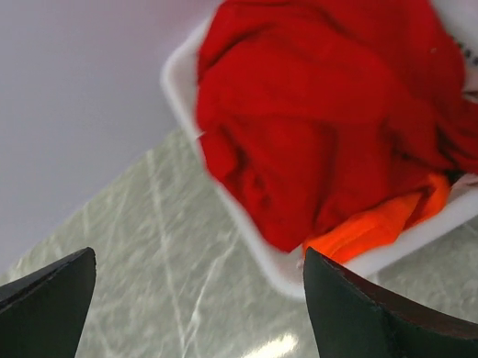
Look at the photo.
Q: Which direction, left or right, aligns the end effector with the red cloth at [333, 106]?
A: Right.
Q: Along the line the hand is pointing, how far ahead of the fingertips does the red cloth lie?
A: 14.8 cm.
